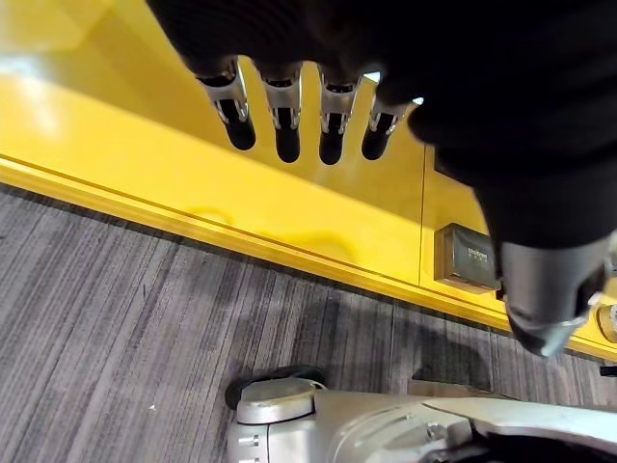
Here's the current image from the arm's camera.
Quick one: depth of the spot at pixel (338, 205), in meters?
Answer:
0.498 meters
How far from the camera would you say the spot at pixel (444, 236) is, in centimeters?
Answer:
54.7 centimeters
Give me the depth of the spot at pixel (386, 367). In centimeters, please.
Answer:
63.3 centimeters
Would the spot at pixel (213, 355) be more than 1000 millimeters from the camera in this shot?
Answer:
nope
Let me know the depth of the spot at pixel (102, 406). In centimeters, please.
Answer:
47.0 centimeters
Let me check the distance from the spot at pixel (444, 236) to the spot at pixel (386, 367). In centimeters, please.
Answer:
30.0 centimeters
